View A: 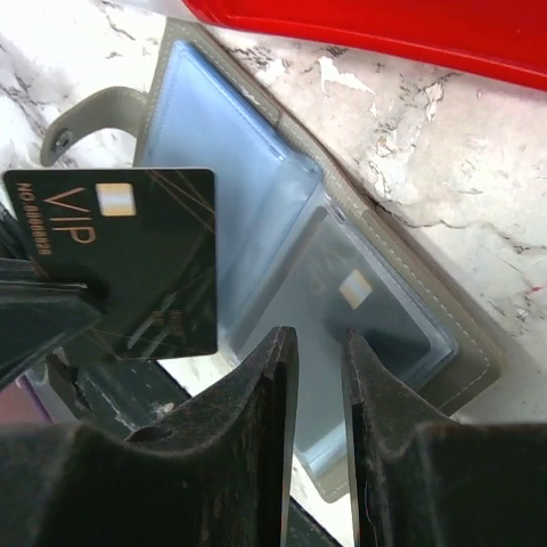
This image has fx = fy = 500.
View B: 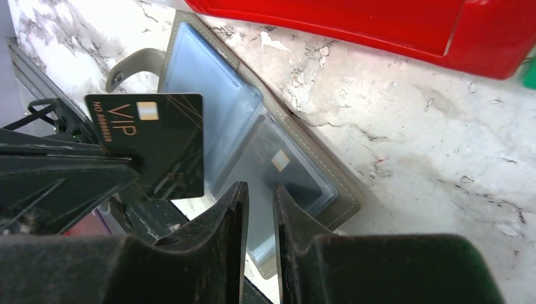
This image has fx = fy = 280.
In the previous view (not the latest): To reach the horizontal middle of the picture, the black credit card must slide right.
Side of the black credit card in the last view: left.
